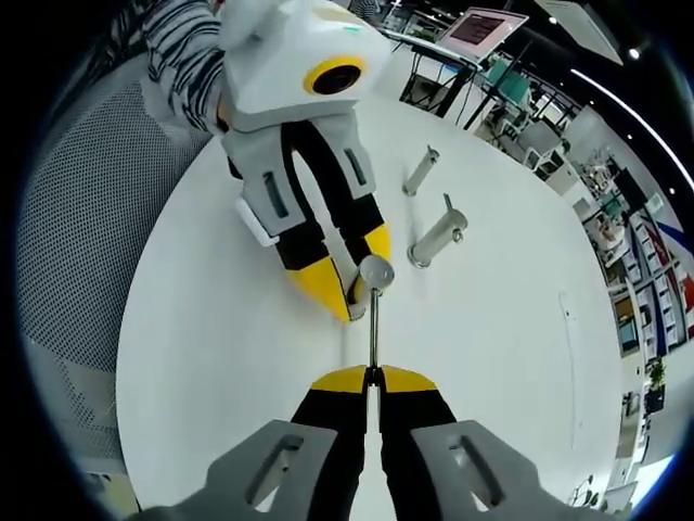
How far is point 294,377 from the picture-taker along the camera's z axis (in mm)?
138

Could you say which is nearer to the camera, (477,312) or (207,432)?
(207,432)

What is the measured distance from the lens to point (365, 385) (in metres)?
0.089

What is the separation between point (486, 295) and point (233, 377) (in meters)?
0.250

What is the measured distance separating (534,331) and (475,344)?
0.122m

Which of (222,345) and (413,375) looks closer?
(413,375)

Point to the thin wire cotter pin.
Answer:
[374, 327]

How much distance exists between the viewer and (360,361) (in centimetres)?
15.7

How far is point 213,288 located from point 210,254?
0.097 ft

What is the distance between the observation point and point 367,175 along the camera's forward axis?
0.461ft

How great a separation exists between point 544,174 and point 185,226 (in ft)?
12.446

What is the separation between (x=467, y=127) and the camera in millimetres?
1454

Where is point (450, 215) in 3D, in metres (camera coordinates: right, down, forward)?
(0.068, -0.038, 0.165)

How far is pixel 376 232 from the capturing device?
0.482 feet

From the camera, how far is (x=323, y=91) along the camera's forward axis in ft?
0.263

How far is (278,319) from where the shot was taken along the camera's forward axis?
6.01 inches

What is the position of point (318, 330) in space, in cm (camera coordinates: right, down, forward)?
(-3.1, 4.7, 15.9)

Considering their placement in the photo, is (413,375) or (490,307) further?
(490,307)
